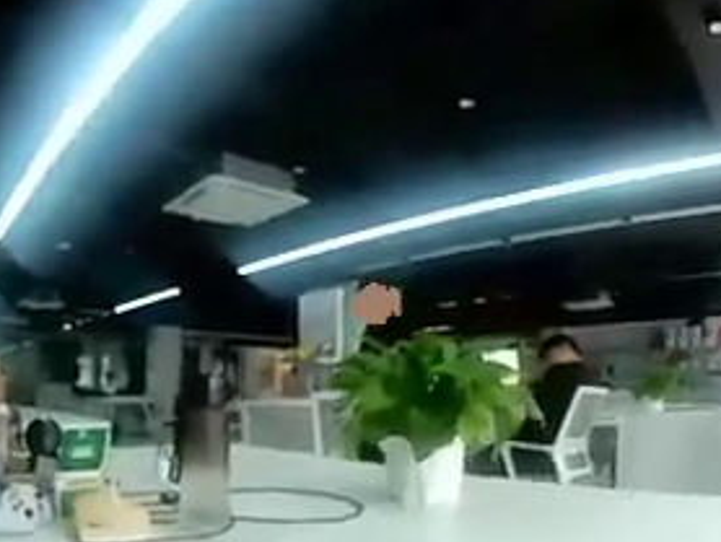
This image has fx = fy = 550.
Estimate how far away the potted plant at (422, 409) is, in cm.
98.0
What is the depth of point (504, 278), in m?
5.623
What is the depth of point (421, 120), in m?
3.217
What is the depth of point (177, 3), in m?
2.062
